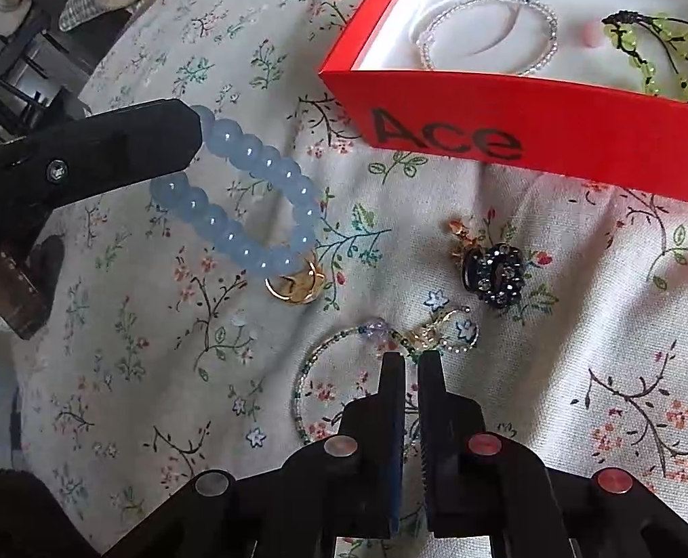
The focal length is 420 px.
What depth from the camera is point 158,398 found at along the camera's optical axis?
20.6 cm

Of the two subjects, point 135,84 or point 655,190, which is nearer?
point 655,190

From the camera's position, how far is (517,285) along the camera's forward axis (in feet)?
0.458

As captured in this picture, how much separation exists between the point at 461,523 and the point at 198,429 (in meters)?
0.161

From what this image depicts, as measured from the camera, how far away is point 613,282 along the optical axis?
12.7 centimetres

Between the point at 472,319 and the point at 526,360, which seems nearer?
the point at 526,360

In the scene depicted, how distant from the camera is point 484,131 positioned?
0.149 meters

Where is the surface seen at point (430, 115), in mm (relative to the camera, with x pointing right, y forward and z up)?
(33, 155, 65)

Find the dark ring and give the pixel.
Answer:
[495, 272]

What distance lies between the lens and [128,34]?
42.9 centimetres

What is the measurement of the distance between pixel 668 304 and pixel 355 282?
0.129m

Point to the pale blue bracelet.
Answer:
(247, 200)

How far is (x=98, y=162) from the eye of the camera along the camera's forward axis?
3.26 inches

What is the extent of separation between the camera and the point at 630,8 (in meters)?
0.117

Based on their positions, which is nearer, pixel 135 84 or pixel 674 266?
pixel 674 266

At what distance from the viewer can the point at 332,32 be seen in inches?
9.35

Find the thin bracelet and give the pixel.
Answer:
[342, 378]

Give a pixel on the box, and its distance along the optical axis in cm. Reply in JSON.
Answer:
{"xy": [567, 133], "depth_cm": 12.5}

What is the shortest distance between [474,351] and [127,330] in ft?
0.660

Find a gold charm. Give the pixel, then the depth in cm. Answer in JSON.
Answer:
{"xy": [295, 286], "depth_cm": 19.5}

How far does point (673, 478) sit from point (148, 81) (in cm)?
45.3

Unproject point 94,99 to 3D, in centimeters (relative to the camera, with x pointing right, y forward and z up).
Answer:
(-30.4, 39.7, 20.1)
